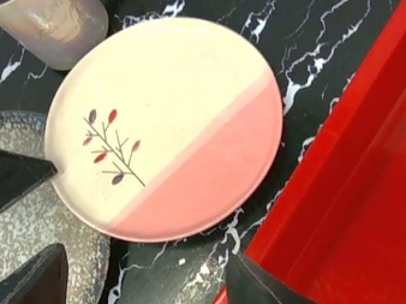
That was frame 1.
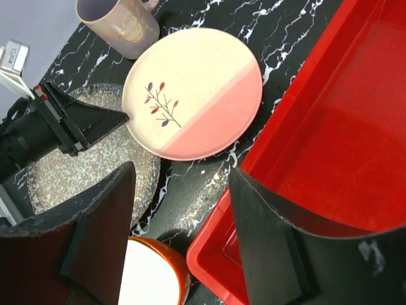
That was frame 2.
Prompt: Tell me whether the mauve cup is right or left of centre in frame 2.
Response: left

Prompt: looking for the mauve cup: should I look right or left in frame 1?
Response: left

